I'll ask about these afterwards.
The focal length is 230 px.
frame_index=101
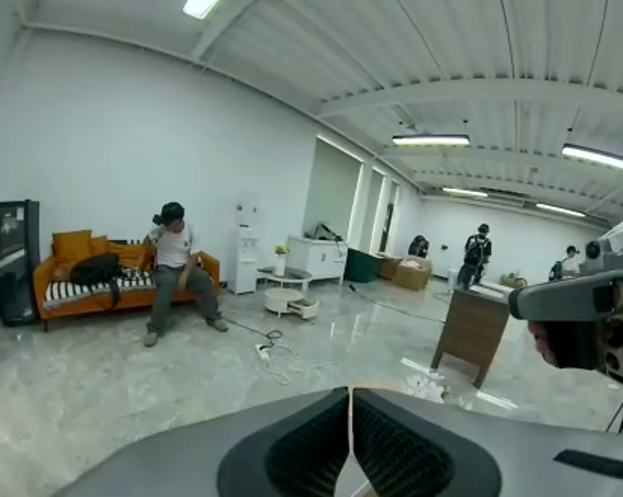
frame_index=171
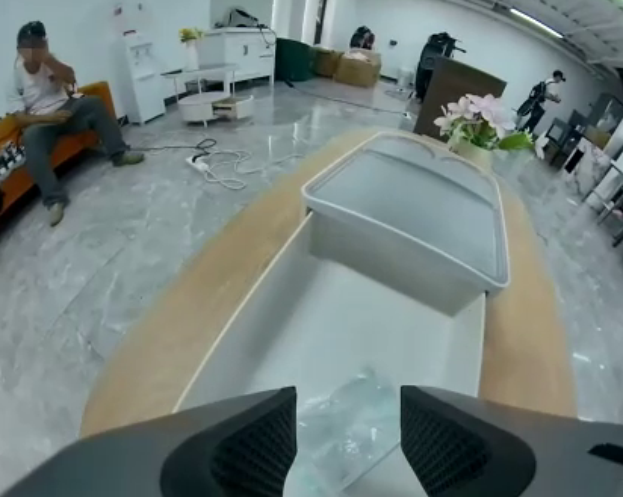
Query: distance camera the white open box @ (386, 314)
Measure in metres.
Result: 0.21 m
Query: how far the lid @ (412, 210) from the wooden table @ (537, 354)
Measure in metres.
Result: 0.25 m
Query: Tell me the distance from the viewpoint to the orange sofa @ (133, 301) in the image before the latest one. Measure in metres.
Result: 1.85 m
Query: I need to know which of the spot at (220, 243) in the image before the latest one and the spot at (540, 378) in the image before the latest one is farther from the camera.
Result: the spot at (220, 243) in the image before the latest one
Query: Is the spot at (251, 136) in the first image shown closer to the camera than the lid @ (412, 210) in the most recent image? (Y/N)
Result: N
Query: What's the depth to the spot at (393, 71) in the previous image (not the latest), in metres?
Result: 2.24 m
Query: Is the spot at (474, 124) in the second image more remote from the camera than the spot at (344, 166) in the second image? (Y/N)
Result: Y
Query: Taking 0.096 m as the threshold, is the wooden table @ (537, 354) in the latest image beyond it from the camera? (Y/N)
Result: Y
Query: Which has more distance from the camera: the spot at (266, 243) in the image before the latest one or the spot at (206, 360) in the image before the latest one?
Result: the spot at (266, 243) in the image before the latest one
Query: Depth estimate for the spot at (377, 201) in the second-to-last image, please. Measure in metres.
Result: 5.42 m
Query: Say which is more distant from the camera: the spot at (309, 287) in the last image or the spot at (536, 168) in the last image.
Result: the spot at (536, 168) in the last image
